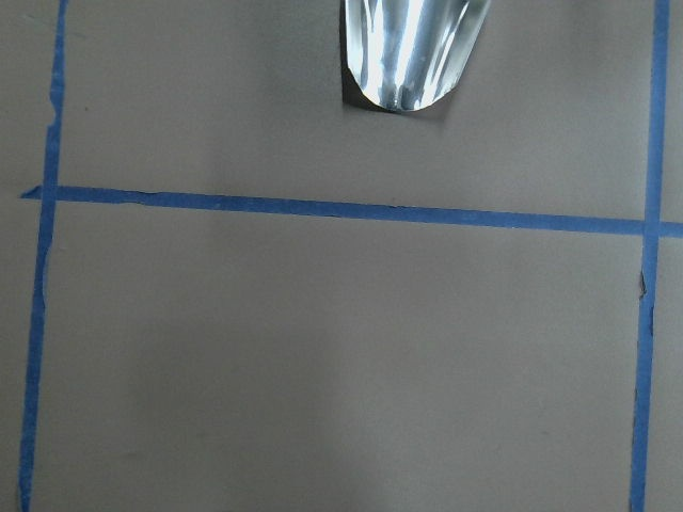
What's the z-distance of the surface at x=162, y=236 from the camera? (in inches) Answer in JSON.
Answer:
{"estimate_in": 12.9}
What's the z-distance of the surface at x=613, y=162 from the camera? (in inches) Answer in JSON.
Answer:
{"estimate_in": 12.8}
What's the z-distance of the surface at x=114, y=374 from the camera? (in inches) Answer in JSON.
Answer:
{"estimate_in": 12.8}
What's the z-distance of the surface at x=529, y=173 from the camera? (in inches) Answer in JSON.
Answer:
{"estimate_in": 12.9}
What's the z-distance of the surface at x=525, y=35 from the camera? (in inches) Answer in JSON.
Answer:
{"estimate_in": 12.9}
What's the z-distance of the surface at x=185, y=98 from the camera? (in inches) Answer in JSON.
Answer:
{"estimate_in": 12.9}
